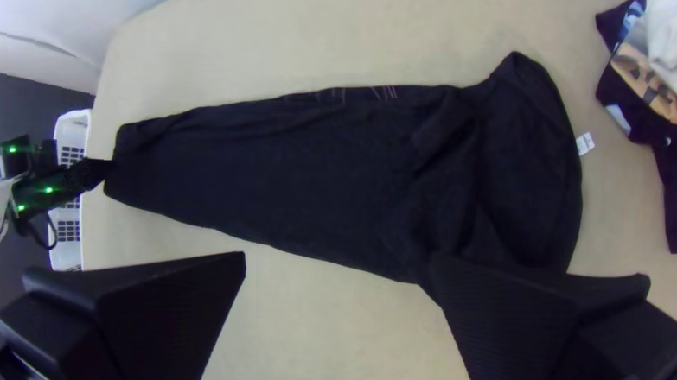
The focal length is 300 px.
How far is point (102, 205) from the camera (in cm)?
48.3
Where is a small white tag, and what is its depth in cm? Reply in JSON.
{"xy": [585, 142], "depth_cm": 21.9}
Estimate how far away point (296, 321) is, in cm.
31.8
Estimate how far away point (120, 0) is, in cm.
42.9
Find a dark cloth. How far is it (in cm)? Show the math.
Position in the image: (363, 177)
Opposite edges: (334, 88), (350, 266)
Size in pixels = sqrt((350 - 334)^2 + (266 - 88)^2) = 179 px
Actual size ≈ 18.4 cm
Depth = focal length * actual size / size in pixels = 300 * 18.4 / 179 = 30.8 cm
